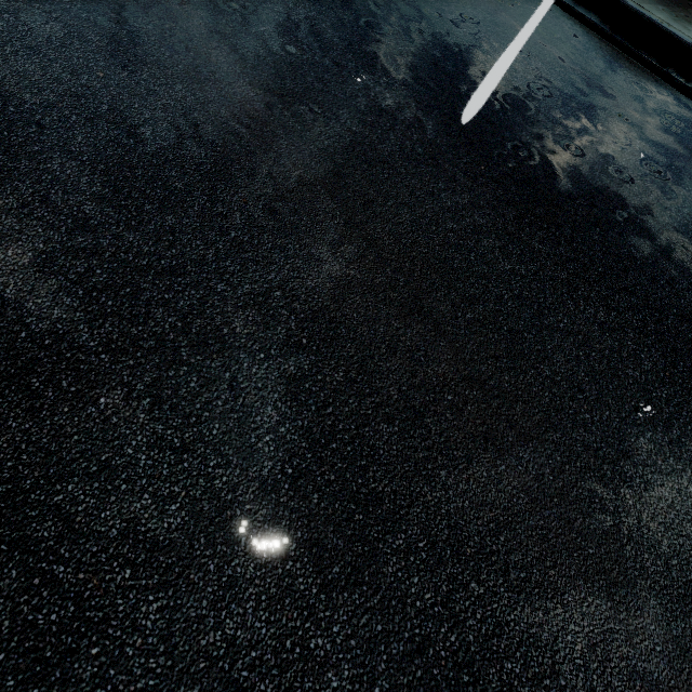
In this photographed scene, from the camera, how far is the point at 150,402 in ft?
3.76

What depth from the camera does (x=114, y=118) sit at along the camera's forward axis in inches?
69.3

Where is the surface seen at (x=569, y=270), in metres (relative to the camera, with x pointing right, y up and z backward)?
(1.28, 0.43, -1.98)

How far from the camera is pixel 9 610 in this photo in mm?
845

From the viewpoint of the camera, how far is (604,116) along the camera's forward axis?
324 centimetres

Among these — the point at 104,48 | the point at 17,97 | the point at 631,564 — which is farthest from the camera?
the point at 104,48

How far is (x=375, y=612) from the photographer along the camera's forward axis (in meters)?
1.00

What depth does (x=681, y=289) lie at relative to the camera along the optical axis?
2145mm

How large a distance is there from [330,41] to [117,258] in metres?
2.57

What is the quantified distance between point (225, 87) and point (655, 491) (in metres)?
3.03

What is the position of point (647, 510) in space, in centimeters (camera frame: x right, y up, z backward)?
(118, -65, -136)

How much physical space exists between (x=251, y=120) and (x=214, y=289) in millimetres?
1229

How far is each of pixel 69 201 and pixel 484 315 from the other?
1.90 metres

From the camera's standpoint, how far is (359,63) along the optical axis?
8.70 feet

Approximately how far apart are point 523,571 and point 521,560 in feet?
0.10

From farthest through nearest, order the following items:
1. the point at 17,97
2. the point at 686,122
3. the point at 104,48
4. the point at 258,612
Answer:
the point at 686,122 > the point at 104,48 > the point at 17,97 > the point at 258,612

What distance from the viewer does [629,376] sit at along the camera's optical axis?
5.53 feet

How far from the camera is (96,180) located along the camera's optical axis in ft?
5.07

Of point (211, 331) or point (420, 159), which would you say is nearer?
point (211, 331)

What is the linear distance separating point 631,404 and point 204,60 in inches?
122

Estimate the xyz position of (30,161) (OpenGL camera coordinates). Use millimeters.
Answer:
(-1378, 806, -1513)

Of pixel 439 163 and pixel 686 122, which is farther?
pixel 686 122

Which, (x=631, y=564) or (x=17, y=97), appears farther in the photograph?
(x=17, y=97)
